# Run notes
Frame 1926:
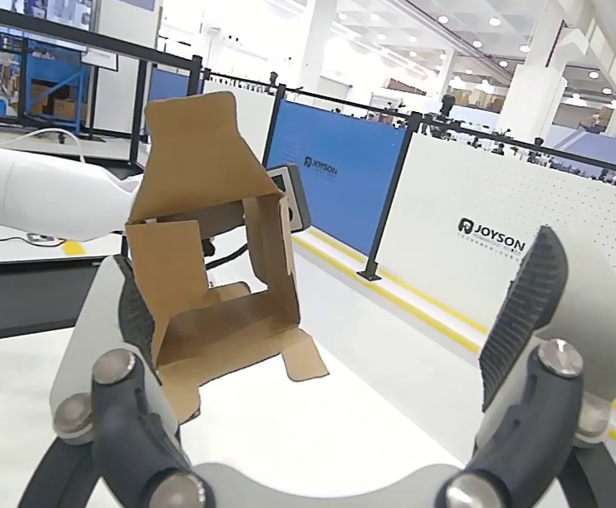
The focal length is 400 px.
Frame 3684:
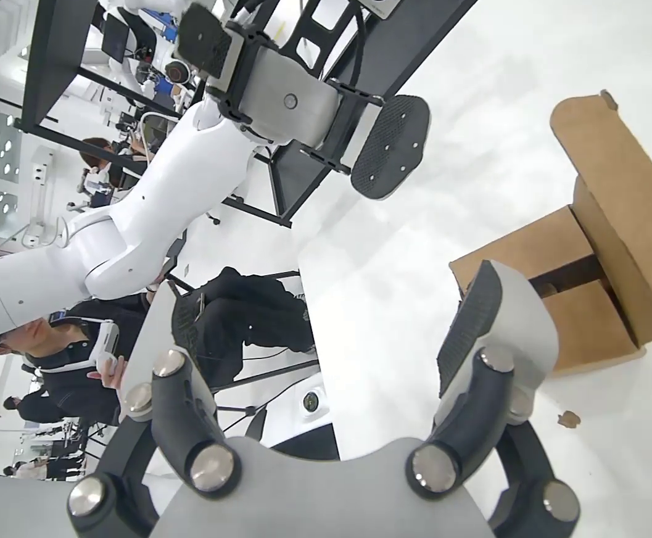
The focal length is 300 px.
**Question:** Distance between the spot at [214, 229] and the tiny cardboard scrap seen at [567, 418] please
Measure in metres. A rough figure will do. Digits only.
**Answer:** 2.5

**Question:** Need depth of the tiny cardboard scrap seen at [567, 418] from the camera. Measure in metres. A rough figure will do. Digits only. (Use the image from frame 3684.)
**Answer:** 0.2

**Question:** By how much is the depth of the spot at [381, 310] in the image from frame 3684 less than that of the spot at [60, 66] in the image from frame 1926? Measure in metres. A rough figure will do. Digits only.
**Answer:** 3.2

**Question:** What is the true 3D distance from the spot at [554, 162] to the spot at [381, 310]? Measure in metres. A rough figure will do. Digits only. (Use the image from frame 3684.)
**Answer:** 0.2

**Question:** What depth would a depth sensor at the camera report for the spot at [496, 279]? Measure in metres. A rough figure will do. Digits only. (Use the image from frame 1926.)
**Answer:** 2.0

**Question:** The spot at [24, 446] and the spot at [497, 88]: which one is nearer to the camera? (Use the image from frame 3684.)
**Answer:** spot at [497, 88]

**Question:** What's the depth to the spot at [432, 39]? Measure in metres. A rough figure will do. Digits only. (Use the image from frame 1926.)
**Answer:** 6.5

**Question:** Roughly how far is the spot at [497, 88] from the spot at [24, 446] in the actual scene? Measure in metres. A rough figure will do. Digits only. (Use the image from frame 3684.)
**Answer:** 4.6

